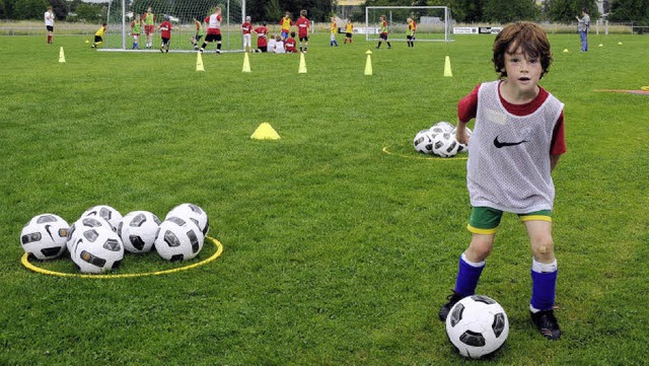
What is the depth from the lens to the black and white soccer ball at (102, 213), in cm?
670.7
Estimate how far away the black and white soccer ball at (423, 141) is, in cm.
1094.5
